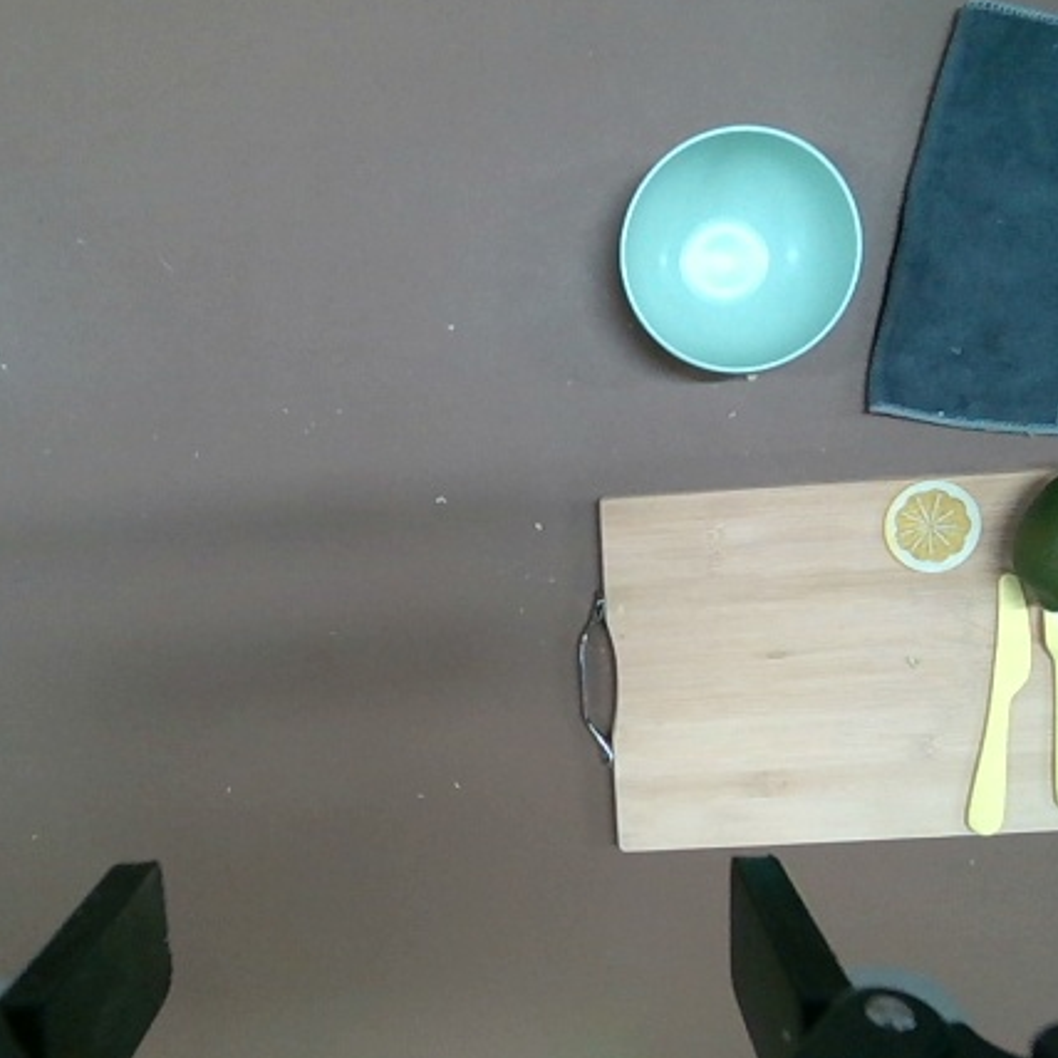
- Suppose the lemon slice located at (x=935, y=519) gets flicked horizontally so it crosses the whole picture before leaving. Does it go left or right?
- left
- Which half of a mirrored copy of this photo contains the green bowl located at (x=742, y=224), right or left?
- left
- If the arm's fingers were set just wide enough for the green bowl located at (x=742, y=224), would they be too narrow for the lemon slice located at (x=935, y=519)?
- no
